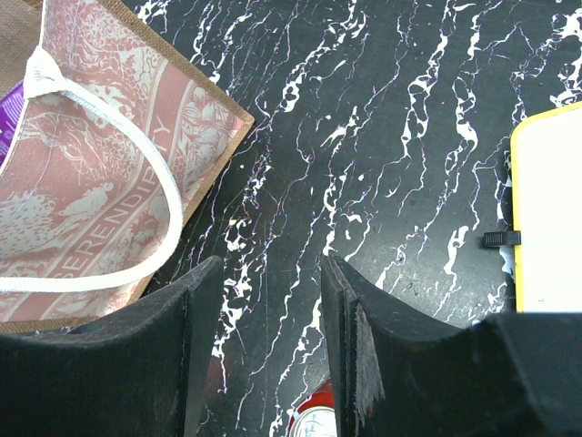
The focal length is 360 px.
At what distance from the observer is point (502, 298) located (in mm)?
340

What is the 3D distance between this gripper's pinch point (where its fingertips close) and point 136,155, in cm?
23.3

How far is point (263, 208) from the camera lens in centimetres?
44.3

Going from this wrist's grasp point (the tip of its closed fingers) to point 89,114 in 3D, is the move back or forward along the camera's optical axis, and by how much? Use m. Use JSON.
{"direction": "forward", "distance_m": 0.124}

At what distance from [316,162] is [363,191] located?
0.224 feet

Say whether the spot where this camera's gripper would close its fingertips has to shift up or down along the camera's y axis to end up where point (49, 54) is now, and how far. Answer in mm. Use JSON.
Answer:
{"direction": "up", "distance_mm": 130}

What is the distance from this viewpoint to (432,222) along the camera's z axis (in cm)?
37.6

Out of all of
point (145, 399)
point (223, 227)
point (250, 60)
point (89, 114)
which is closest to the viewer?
point (145, 399)

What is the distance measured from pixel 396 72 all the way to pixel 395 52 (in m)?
0.028

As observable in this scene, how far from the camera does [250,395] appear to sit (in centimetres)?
39.7

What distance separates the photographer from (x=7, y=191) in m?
0.238

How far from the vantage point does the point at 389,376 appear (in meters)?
0.063

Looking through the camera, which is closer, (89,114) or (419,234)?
(89,114)

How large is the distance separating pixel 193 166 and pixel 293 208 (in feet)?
0.415

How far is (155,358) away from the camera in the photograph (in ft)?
0.218

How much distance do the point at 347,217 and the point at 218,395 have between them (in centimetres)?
25.2

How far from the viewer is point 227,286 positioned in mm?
435

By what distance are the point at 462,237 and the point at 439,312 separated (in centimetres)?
8.0

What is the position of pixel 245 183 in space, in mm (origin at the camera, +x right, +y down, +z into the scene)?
(-60, -49, 459)

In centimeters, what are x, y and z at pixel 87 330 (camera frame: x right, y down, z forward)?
(-4.1, 2.2, 7.2)

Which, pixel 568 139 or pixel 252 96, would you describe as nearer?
pixel 568 139

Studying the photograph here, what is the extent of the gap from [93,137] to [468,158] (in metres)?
0.359

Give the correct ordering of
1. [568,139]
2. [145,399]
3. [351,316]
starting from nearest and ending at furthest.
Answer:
1. [145,399]
2. [351,316]
3. [568,139]

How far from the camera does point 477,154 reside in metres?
0.376

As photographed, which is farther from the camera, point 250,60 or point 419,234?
point 250,60

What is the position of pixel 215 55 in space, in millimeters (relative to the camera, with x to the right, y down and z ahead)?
(-111, -243, 522)

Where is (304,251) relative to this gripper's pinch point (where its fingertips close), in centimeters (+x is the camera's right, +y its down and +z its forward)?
(2.2, 1.8, 26.5)
